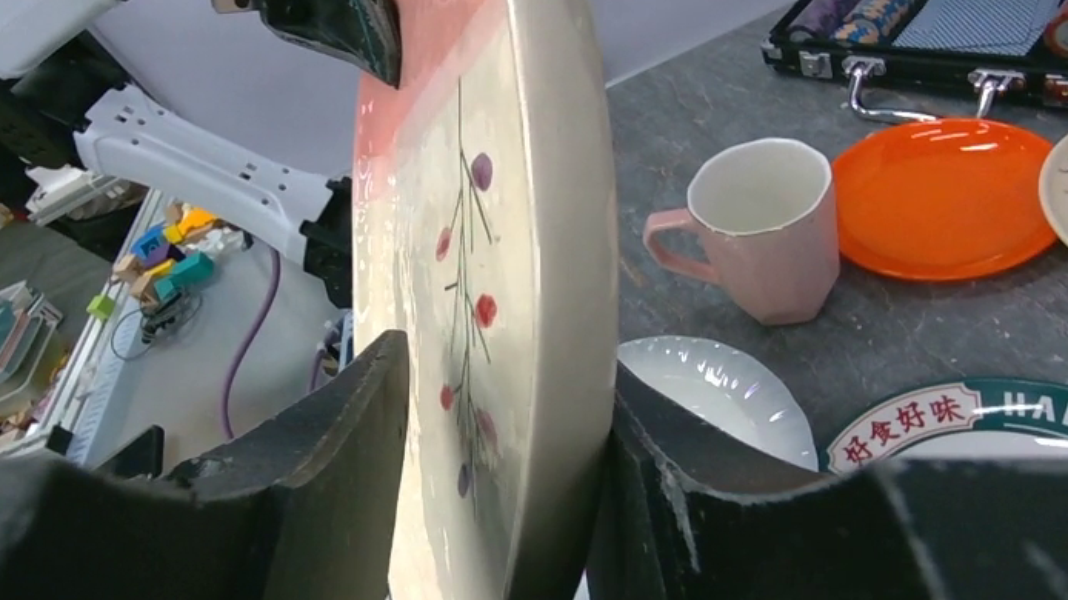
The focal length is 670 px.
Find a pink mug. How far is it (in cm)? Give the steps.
Pixel: (760, 193)
Edges: (692, 181), (838, 264)
Apparent span = sqrt((838 - 692)^2 + (264 - 181)^2) = 168 px
Physical span: about 10.3 cm
Depth = focal length * physical span / apparent span = 670 * 10.3 / 168 = 41.1 cm
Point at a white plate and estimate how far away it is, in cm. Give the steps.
Pixel: (710, 377)
Edges: (643, 339), (812, 437)
Apparent span = sqrt((812 - 643)^2 + (437 - 339)^2) = 195 px
Physical span: about 12.3 cm
Depth = focal length * physical span / apparent span = 670 * 12.3 / 195 = 42.3 cm
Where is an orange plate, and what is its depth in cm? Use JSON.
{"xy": [937, 182], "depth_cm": 46.9}
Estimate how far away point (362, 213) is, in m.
0.26
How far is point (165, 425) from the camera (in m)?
0.70
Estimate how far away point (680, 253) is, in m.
0.48
